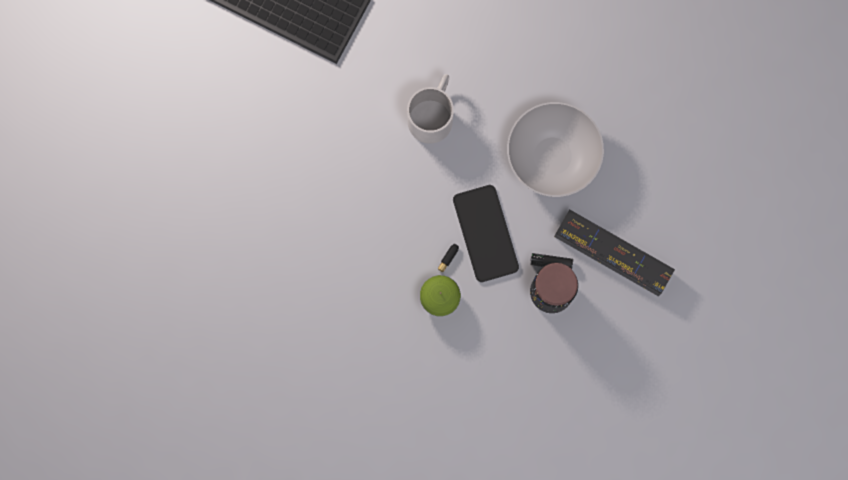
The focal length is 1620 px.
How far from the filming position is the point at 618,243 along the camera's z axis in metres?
2.687

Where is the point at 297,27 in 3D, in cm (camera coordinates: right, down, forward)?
(-21.6, -36.3, 276.3)

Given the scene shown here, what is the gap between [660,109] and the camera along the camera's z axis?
2.760 metres

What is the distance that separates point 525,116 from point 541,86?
0.087 metres

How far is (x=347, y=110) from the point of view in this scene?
275.8 cm

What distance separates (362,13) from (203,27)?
275mm

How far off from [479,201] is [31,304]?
2.526ft

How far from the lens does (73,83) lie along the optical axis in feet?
9.066

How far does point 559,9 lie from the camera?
9.145 ft

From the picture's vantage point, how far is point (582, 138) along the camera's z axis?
8.971 ft

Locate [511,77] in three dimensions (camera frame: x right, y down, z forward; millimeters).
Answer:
(150, -278, 2768)

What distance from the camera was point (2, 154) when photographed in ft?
9.000

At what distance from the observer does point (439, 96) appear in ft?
8.902

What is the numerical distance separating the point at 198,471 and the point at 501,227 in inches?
25.41
